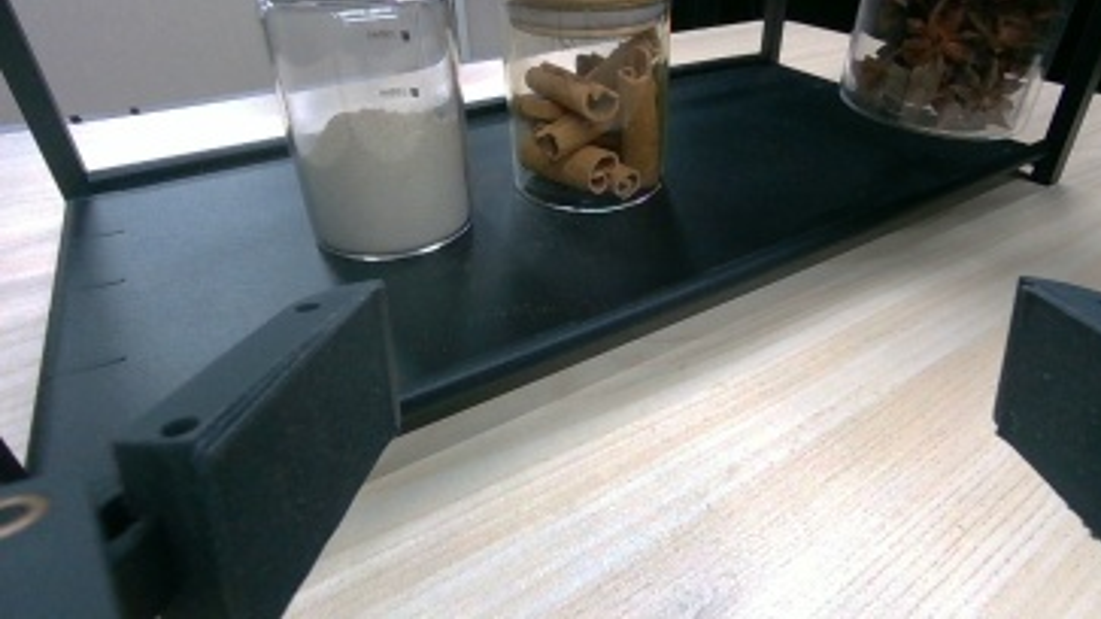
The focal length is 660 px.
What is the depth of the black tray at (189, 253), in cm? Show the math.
True span ≈ 40.5 cm
Edges: (46, 351), (1035, 147)
Apparent span = √((1035 − 46)² + (351 − 147)²) = 1010 px
Distance from the camera = focal length × true span / apparent span = 660 × 40.5 / 1010 = 26.5 cm
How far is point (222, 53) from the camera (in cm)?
141.6
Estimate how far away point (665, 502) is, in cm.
15.5
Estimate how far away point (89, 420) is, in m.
0.169
